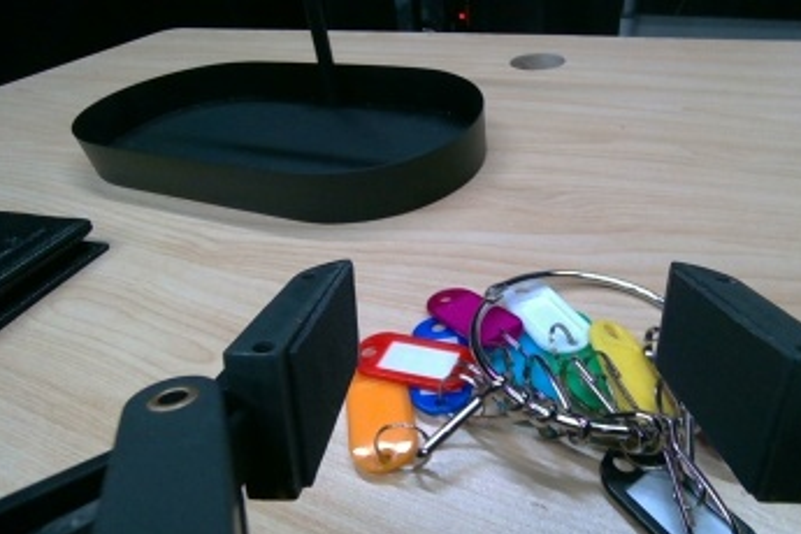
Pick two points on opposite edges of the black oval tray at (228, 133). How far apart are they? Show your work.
True size ≈ 24.8 cm
Edge pixels: (80, 142), (484, 142)
Size in pixels = 484 − 80 = 404 px
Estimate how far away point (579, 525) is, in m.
0.140
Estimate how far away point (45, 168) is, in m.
0.350
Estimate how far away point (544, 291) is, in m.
0.207
